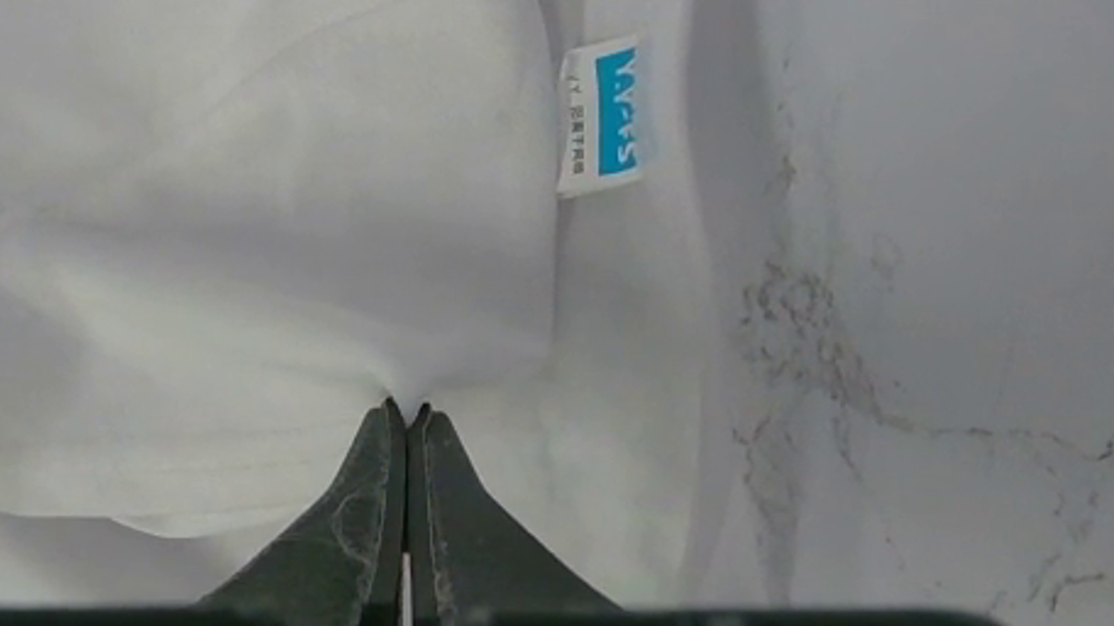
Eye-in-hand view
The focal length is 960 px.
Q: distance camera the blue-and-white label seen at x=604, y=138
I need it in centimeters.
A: 16.9cm.
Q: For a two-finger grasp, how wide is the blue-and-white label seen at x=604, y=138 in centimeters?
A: Looks like 1.3cm.
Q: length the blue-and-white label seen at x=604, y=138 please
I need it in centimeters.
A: It's 2.5cm long.
